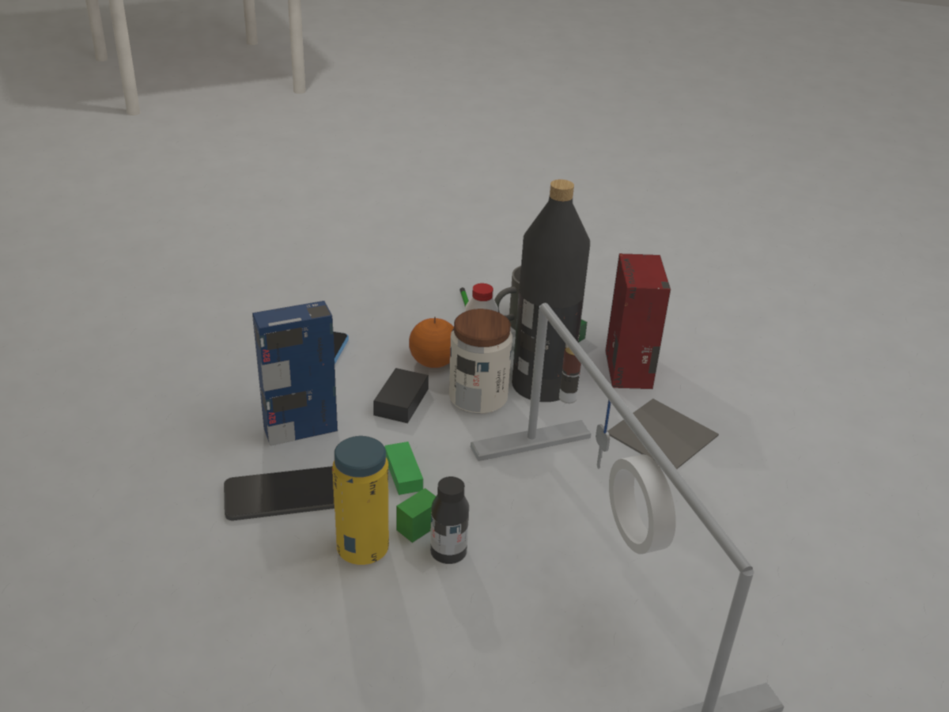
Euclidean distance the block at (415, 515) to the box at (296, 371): 9.7 inches
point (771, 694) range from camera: 39.2 inches
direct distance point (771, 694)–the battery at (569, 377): 15.6 inches
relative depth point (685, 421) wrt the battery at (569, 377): 8.3 inches
